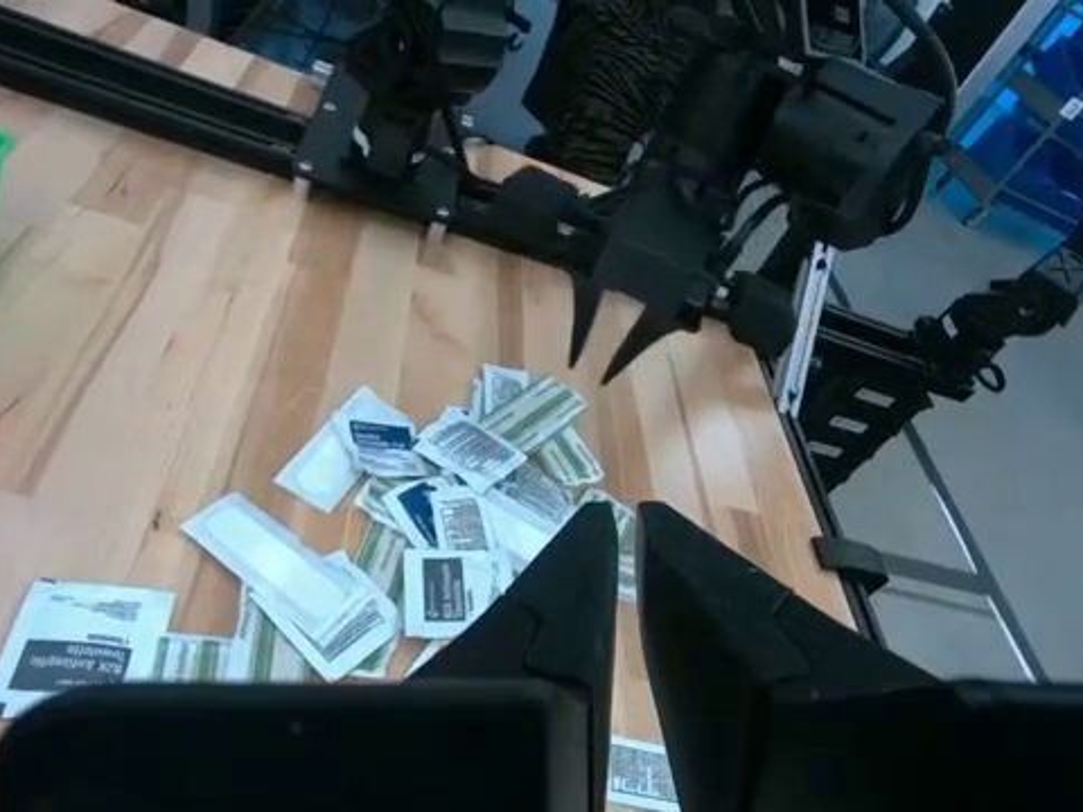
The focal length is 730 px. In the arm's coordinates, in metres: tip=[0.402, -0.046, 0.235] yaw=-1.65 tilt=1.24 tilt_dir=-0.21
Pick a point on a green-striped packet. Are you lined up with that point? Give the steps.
Green-striped packet: at (540, 413)
Where the gripper would land if lowered straight down: below the image
Gap right in the image ≈ 0.056 m
Gap up in the image ≈ 0.301 m
Image right, in the arm's axes = (cos(yaw), sin(yaw)) = (cos(-1.65), sin(-1.65)) = (-0.079, -0.997)
Image up, in the arm's axes = (-sin(yaw), cos(yaw)) = (0.997, -0.079)
Move = gap right × image right + gap up × image up = 0.056 × (-0.079, -0.997) + 0.301 × (0.997, -0.079) = (0.296, -0.080) m
Goal = tip + move = (0.402, -0.046) + (0.296, -0.080) = (0.698, -0.126) m
Length of the move = √(0.296² + (-0.080)²) = 0.307 m
Lined up (within 0.02 m)? 0.307 ≥ 0.02, so no
